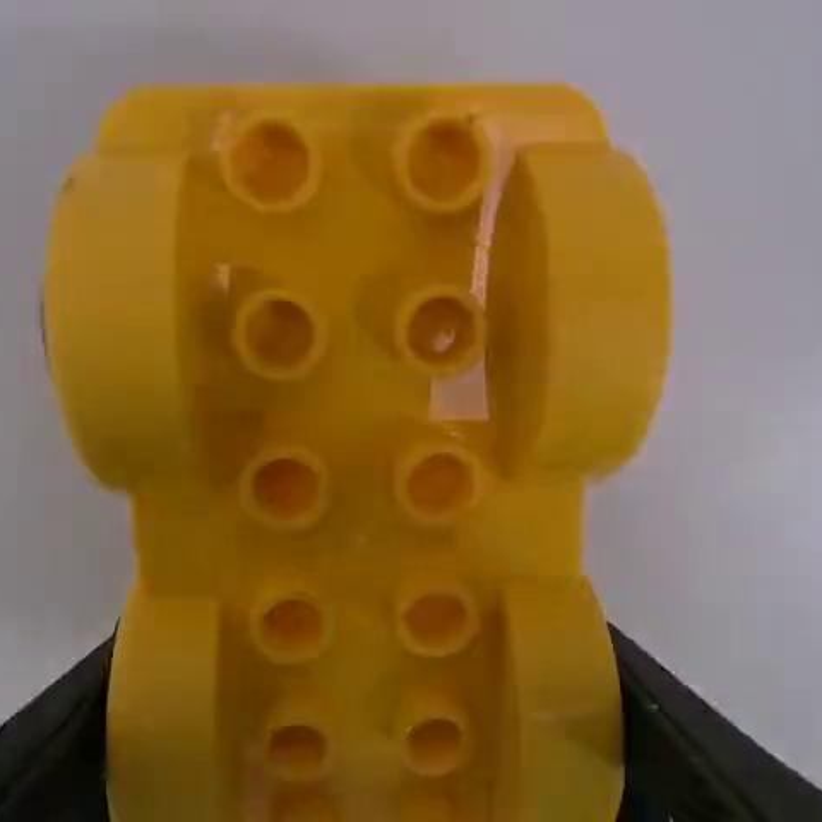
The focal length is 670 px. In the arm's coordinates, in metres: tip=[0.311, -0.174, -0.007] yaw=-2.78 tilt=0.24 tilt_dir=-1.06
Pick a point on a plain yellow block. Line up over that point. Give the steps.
Plain yellow block: pixel (358, 317)
Spot straight below the gripper: (364, 660)
Offset right in the image ≈ 0.000 m
Offset up in the image ≈ 0.049 m
Image right, in the arm's axes = (cos(yaw), sin(yaw)) = (cos(-2.78), sin(-2.78)) = (-0.935, -0.354)
Image up, in the arm's axes = (-sin(yaw), cos(yaw)) = (0.354, -0.935)
Move = offset right × image right + offset up × image up = 0.000 × (-0.935, -0.354) + 0.049 × (0.354, -0.935) = (0.017, -0.046) m
New position = tip + move = (0.311, -0.174) + (0.017, -0.046) = (0.328, -0.220) m
Distance to move = √(0.017² + (-0.046)²) = 0.049 m
Already lined up (within 0.02 m)? 0.049 ≥ 0.02, so no
